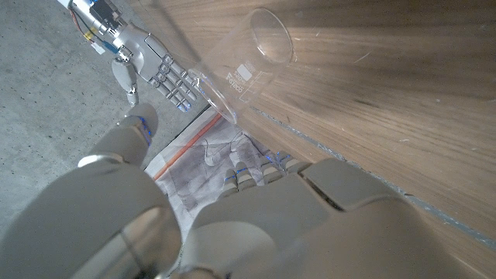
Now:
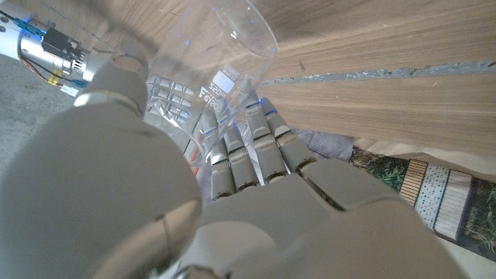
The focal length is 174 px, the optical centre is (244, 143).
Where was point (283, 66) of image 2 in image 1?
[275, 110]
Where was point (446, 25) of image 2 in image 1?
[378, 153]
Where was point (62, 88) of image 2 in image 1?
[92, 44]
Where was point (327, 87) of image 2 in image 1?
[304, 144]
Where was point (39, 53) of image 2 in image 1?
[85, 10]
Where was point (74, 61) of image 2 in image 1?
[111, 28]
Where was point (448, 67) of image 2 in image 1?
[381, 180]
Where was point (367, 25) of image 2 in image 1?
[332, 122]
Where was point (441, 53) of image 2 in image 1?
[376, 168]
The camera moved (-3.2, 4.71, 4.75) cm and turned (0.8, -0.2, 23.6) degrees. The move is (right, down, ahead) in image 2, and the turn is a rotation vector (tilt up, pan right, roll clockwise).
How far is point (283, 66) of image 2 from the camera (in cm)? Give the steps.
In image 1: (275, 110)
Lens distortion: small, but non-square pixels can throw off triangulation
Depth ≈ 30.1 cm
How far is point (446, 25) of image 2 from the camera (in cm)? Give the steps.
In image 1: (378, 153)
Lens distortion: small, but non-square pixels can throw off triangulation
Depth ≈ 15.9 cm
